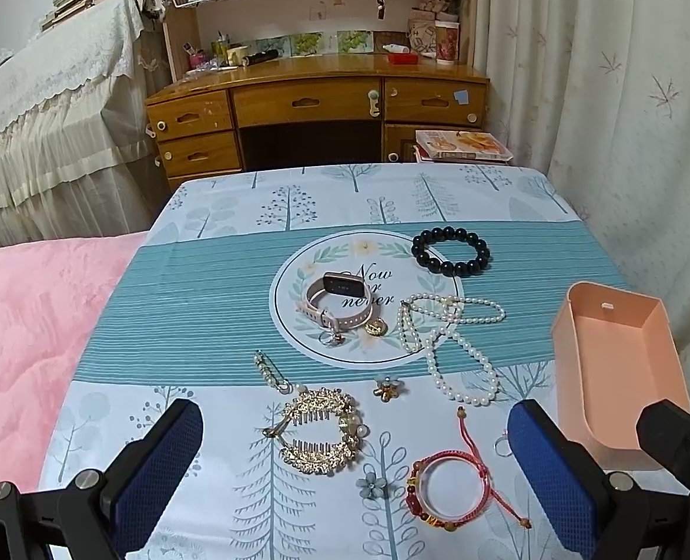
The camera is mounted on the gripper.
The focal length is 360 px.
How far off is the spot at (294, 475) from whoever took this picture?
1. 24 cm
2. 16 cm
1. 24 cm
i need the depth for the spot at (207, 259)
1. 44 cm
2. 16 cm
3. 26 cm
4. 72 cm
1. 44 cm
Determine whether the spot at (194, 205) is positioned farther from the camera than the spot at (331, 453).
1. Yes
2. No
1. Yes
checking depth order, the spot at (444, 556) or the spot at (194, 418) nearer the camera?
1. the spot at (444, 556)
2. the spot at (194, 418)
2. the spot at (194, 418)
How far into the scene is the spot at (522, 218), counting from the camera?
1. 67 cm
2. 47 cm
2. 47 cm
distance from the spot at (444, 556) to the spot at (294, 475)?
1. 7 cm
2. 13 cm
2. 13 cm
